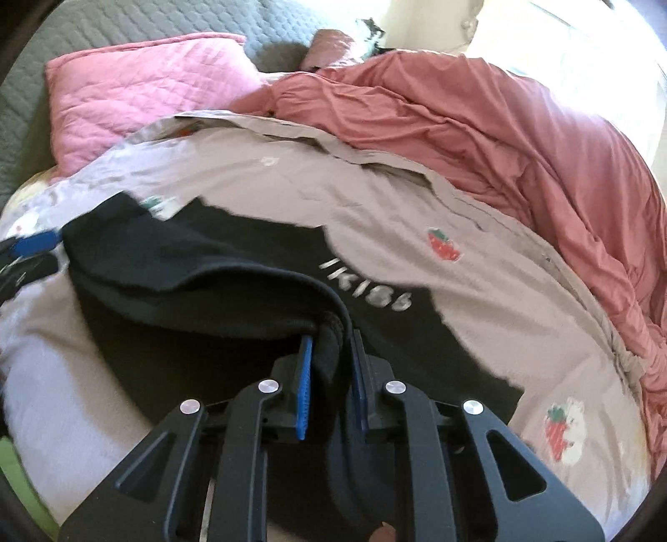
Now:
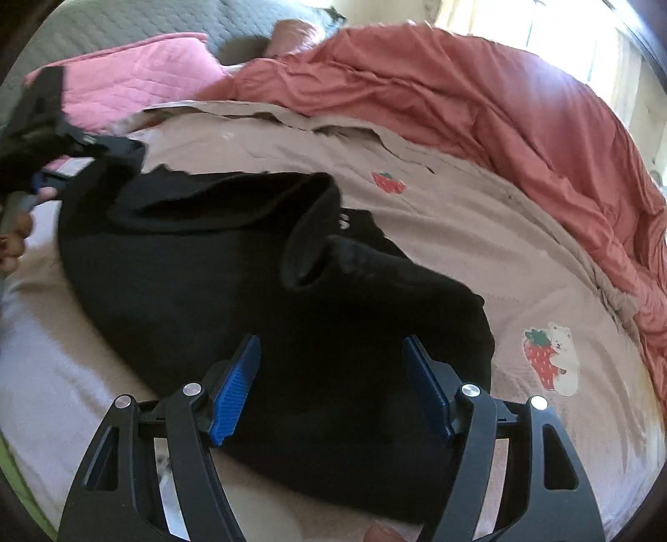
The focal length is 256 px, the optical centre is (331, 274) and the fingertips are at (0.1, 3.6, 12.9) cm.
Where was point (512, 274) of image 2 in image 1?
[545, 350]
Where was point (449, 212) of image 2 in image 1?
[498, 282]
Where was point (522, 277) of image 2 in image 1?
[553, 351]
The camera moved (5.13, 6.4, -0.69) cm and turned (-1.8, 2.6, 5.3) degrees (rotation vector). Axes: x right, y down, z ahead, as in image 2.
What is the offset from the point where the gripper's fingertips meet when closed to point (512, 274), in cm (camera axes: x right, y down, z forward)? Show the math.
Same point in image 1: (545, 350)
Lens distortion: too large to triangulate
Depth by eye ≈ 24.8 cm
Right of the camera ≈ 21.5 cm
Down from the camera ≈ 0.1 cm
From the fingertips = (right, down, depth) − fingertips = (21.5, 0.1, 24.8) − (0.1, 3.6, 12.9) = (21.4, -3.5, 11.9) cm
If I closed now, would that point be between the fingertips? no
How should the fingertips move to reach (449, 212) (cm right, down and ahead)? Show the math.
Same point in image 1: (498, 282)
Lens distortion: too large to triangulate
Depth by eye ≈ 30.4 cm
Right of the camera ≈ 15.5 cm
Down from the camera ≈ -8.2 cm
From the fingertips = (right, down, depth) − fingertips = (15.5, -8.2, 30.4) − (0.1, 3.6, 12.9) = (15.4, -11.8, 17.5) cm
If I closed now, would that point be between the fingertips? no
